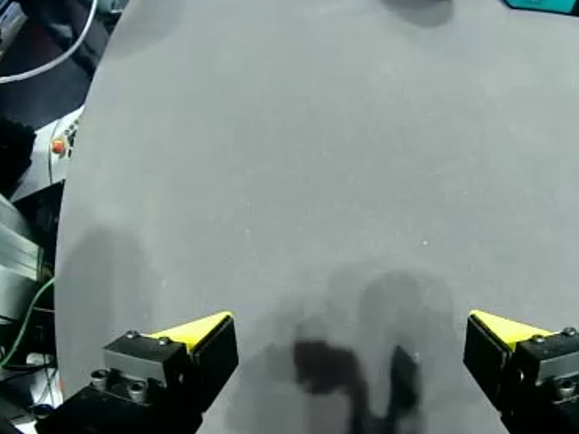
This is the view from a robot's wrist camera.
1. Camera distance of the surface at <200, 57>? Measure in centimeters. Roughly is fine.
36
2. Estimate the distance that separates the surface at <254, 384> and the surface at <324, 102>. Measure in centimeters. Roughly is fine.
25
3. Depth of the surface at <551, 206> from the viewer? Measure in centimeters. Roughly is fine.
22
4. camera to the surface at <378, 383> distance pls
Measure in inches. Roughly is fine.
8
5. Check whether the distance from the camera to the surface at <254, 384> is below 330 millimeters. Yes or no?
Yes
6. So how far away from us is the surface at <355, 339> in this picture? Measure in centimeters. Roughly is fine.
22
